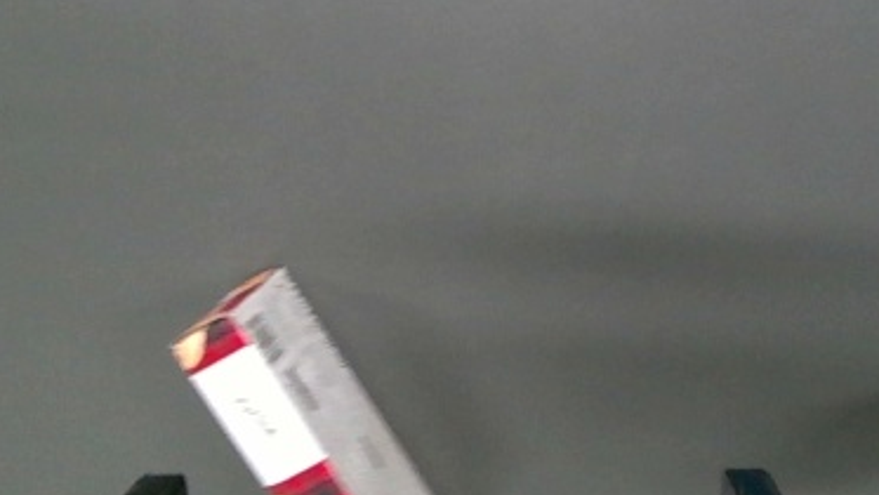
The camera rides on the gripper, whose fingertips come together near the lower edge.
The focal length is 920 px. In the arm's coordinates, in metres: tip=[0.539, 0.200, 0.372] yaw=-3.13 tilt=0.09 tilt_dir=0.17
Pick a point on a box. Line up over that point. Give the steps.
Box: pixel (291, 406)
Spot straight below the gripper: (549, 158)
Error right in the image: about -0.133 m
Error up in the image: about -0.121 m
Image right, in the arm's axes = (cos(yaw), sin(yaw)) = (cos(-3.13), sin(-3.13)) = (-1.000, -0.012)
Image up, in the arm's axes = (-sin(yaw), cos(yaw)) = (0.012, -1.000)
Move = error right * image right + error up * image up = -0.133 * (-1.000, -0.012) + (-0.121) * (0.012, -1.000) = (0.132, 0.123) m
Target = tip + move = (0.539, 0.200) + (0.132, 0.123) = (0.671, 0.323) m
Length of the move = sqrt(0.132^2 + 0.123^2) = 0.180 m
Already lined up (within 0.02 m)? 0.180 >= 0.02, so no
